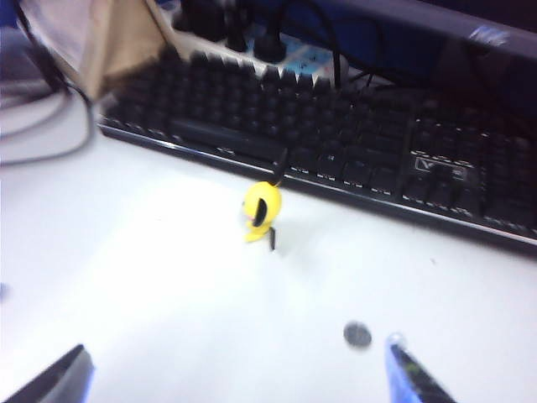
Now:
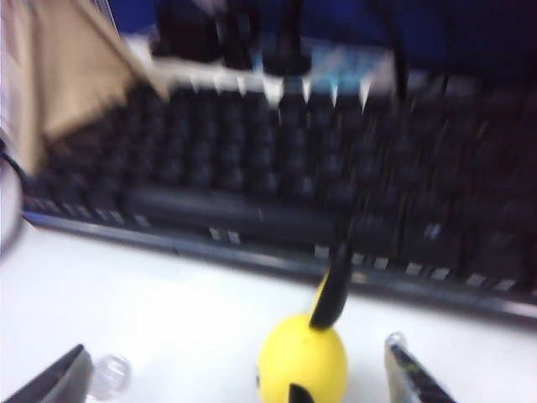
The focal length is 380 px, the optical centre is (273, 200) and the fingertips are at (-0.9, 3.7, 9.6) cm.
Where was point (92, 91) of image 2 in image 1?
[139, 51]
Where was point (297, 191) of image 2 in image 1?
[268, 131]
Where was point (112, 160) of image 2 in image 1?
[159, 100]
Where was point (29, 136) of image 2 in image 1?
[97, 76]
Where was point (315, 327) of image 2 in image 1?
[272, 183]
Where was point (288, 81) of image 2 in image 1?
[269, 64]
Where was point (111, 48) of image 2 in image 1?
[154, 22]
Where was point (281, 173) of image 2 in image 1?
[260, 121]
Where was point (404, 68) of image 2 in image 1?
[339, 70]
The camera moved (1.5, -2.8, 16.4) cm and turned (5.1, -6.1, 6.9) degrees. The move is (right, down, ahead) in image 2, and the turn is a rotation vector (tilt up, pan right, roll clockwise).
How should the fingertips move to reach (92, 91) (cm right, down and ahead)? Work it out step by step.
Match in image 1: (139, 51)
Lens distortion: small
With the camera's turn undone = (139, 51) rotated by (-5.1, 6.1, -6.9) degrees = (172, 106)
Disparity in x = 172 - 92 = 80 px
Pixels from centre = 172 - 273 = -101 px
Depth = (focal length * move right - pixels from centre * move ahead) / disparity = (380 * 1.5 - (-101) * 16.4) / 80 = (570 - (-1656.4)) / 80 = 2226.4 / 80 = 27.8 cm
Right of the camera ≈ -13.1 cm
Down from the camera ≈ -7.9 cm
Offset = (right, down, depth) - fingertips = (-13.1, -7.9, 27.8) - (-0.9, 3.7, 9.6) = (-12.2, -11.6, 18.2) cm
Would the fingertips close on that exact spot? no
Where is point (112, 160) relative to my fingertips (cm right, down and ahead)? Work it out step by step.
Match in image 1: (159, 100)
Lens distortion: small
With the camera's turn undone = (159, 100) rotated by (-5.1, 6.1, -6.9) degrees = (195, 149)
Disparity in x = 195 - 112 = 83 px
Pixels from centre = 195 - 273 = -78 px
Depth = (focal length * move right - pixels from centre * move ahead) / disparity = (380 * 1.5 - (-78) * 16.4) / 83 = (570 - (-1279.2)) / 83 = 1849.2 / 83 = 22.3 cm
Right of the camera = (x - centre x) * depth / focal length = (112 - 273) * 22.3 / 380 = -9.4 cm
Down from the camera = (y - centre y) * depth / focal length = (160 - 200) * 22.3 / 380 = -2.3 cm
Offset = (right, down, depth) - fingertips = (-9.4, -2.3, 22.3) - (-0.9, 3.7, 9.6) = (-8.5, -6.0, 12.7) cm
Would the fingertips close on that exact spot? no
